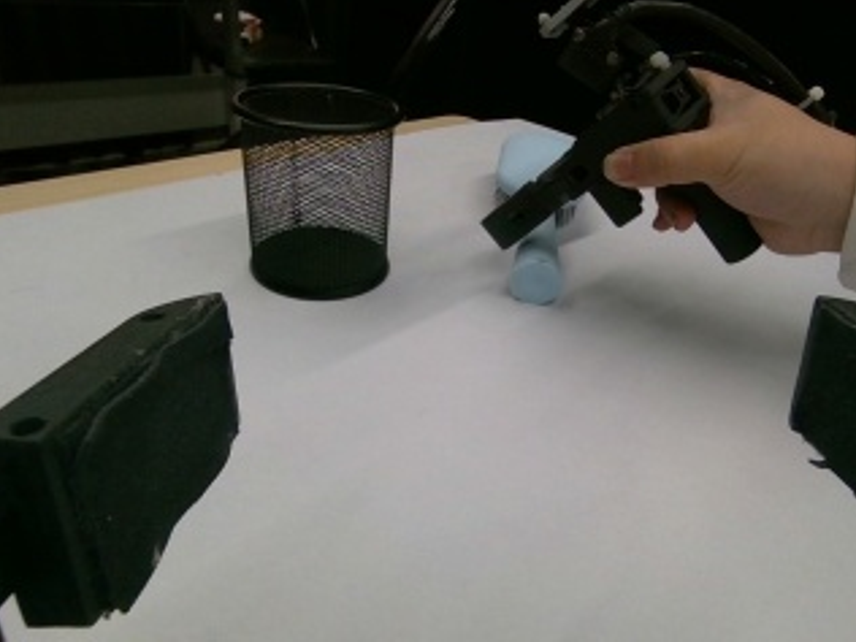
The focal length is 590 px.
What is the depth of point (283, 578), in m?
0.19
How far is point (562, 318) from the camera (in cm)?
35.3
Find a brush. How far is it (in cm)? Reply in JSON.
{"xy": [540, 264], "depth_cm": 34.9}
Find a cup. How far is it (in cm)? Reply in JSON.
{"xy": [315, 182], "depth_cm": 29.7}
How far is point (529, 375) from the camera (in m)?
0.30
